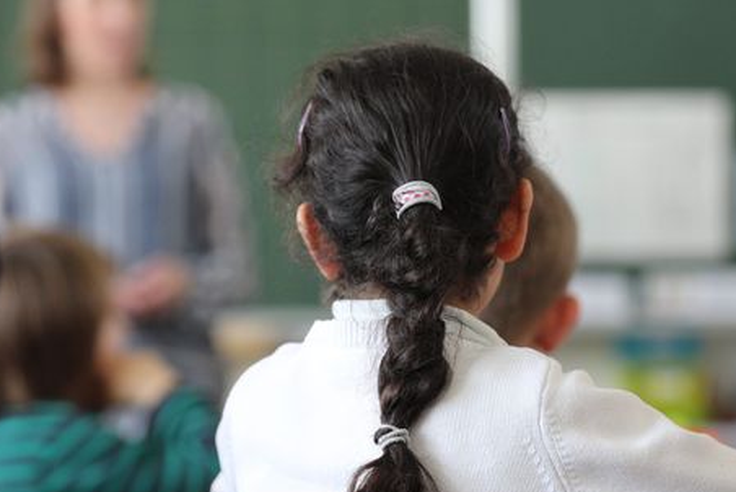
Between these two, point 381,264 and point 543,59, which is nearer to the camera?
point 381,264

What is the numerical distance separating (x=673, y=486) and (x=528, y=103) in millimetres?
637

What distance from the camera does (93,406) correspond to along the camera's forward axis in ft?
14.9

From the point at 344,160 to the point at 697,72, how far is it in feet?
23.8

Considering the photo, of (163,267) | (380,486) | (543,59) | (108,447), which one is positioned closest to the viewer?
(380,486)

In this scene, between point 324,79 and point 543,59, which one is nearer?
point 324,79

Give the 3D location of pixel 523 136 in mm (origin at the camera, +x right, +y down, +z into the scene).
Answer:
(142, -101, 2678)

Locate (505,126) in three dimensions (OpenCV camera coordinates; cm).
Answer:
(12, -10, 254)

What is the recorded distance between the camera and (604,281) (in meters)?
9.62

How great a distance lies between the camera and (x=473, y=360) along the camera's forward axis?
2.44 meters

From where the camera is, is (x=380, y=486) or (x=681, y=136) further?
(x=681, y=136)

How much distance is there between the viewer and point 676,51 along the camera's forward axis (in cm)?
965

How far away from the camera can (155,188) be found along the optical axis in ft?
24.4

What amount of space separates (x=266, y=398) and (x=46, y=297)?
1.88 meters

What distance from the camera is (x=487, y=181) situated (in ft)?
8.23

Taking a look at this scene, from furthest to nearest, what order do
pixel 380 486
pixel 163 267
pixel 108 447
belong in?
pixel 163 267 > pixel 108 447 > pixel 380 486

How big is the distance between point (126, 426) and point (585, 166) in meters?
4.25

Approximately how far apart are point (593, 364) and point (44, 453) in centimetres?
577

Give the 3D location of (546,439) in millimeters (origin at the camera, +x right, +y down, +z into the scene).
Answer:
(142, 153, 2323)

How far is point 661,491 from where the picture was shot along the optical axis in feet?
7.69

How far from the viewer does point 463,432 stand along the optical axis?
238cm

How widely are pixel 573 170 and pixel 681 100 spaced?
0.44m

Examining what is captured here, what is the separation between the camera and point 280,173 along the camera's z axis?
8.78ft
